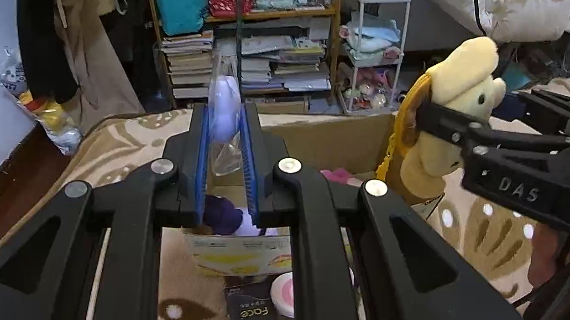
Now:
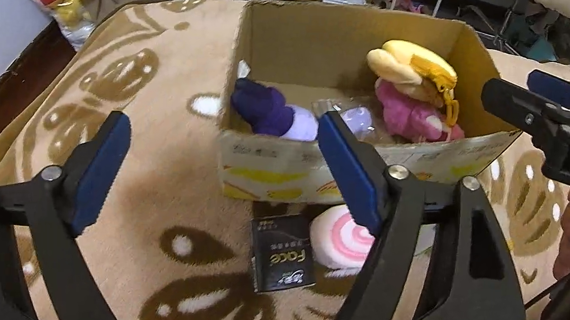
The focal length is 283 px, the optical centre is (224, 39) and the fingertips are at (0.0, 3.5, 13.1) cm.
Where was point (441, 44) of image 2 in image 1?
[372, 139]
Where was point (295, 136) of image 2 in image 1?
[244, 232]
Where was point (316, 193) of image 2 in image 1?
[269, 266]
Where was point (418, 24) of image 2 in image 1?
[343, 127]
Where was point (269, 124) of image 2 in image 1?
[224, 224]
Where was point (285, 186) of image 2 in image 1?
[244, 264]
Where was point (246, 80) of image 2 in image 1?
[205, 194]
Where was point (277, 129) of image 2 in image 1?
[231, 227]
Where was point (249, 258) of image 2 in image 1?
[226, 315]
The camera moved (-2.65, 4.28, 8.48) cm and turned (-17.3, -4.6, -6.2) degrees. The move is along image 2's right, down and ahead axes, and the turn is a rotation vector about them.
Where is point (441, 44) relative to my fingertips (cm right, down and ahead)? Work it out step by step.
In image 1: (372, 139)
Lens distortion: too large to triangulate
Estimated depth ≈ 23.8 cm
Right of the camera ≈ 23.3 cm
Down from the camera ≈ 0.6 cm
Offset = (right, down, depth) − fingertips = (23.3, 0.6, 23.8) − (0.0, 3.5, 13.1) = (23.3, -2.9, 10.7) cm
Would closing now pinch that exact spot? no
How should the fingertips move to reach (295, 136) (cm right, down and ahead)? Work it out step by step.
In image 1: (244, 232)
Lens distortion: too large to triangulate
Estimated depth ≈ 19.0 cm
Right of the camera ≈ 5.0 cm
Down from the camera ≈ 7.0 cm
Offset = (right, down, depth) − fingertips = (5.0, 7.0, 19.0) − (0.0, 3.5, 13.1) = (5.0, 3.5, 5.9) cm
Would closing now pinch that exact spot? no
